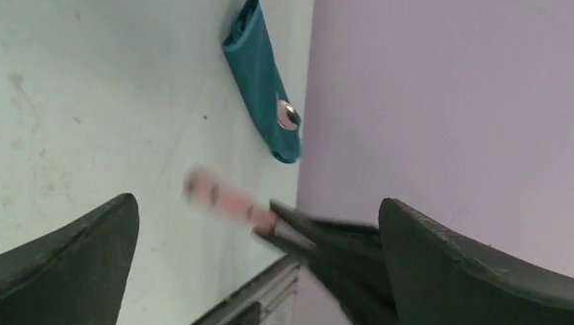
Give the depth of the spot at [487, 299] relative to the camera. Round it. Write numbers in words.
=> eight centimetres
Is it the case that the spot at [529, 214] is closer to the camera than the spot at [425, 301]? (Y/N)
=> N
Looking at this photo, what's the depth of the spot at [394, 319]? Round it. Write numbers in words.
=> twenty-one centimetres
Is the spot at [337, 207] at a shallower depth than the spot at [356, 312]? (Y/N)
=> N
At what distance from the camera does the spot at [301, 296] appear? Round it. Write numbers in words.
=> ninety-one centimetres
